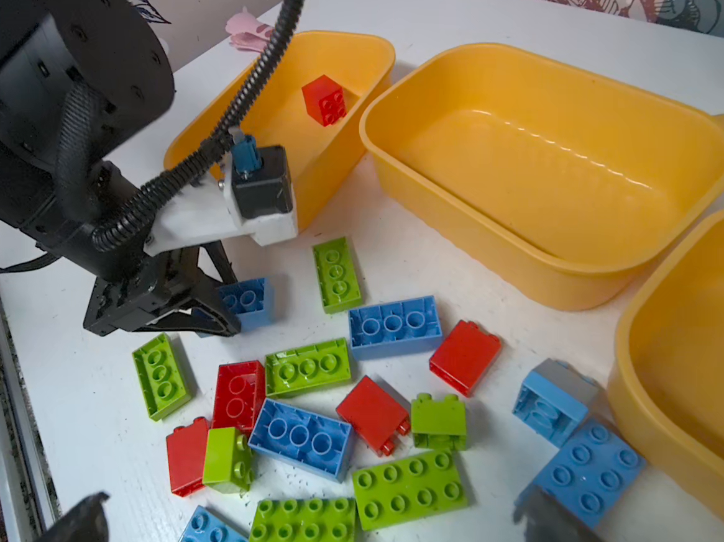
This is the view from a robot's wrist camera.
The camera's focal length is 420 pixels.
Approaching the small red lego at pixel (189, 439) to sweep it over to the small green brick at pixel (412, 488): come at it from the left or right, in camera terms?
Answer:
left
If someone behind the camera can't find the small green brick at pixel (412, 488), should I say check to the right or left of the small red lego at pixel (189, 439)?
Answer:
right
